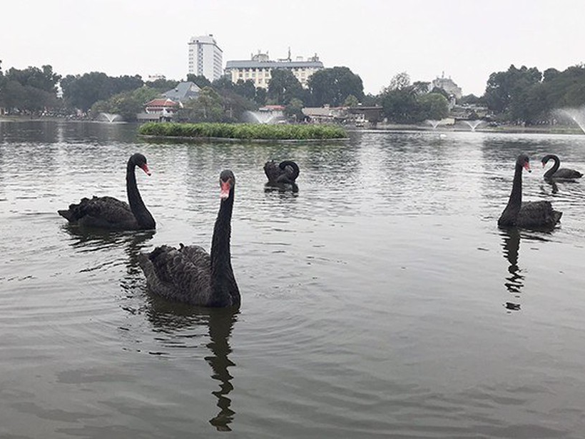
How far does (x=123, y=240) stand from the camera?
9.64 meters

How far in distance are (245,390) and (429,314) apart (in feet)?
8.38

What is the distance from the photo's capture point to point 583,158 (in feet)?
104

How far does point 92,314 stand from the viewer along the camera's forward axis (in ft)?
20.3

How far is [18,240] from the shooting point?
373 inches

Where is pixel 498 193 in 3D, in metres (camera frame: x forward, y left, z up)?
(16.65, -5.62, 0.70)

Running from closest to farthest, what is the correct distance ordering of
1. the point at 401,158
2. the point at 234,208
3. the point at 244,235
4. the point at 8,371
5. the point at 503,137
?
1. the point at 8,371
2. the point at 244,235
3. the point at 234,208
4. the point at 401,158
5. the point at 503,137

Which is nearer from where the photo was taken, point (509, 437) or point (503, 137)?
point (509, 437)

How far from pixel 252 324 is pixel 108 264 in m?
3.04

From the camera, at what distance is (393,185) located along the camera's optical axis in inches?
715

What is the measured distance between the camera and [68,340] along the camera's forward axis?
549cm

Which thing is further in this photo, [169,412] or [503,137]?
[503,137]

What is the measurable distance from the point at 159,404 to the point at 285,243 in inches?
215

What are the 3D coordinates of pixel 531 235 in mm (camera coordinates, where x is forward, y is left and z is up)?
(10667, -4184, -274)

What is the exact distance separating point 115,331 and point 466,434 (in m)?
3.29

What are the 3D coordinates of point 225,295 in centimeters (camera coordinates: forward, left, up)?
(629, 69, -79)

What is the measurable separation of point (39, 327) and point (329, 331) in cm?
276

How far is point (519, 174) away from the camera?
441 inches

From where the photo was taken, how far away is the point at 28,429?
4025 millimetres

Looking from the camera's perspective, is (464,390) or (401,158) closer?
(464,390)

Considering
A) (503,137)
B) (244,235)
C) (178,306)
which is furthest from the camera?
(503,137)

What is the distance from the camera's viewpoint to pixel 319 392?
4637 millimetres

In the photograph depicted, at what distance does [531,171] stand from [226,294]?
2066 centimetres
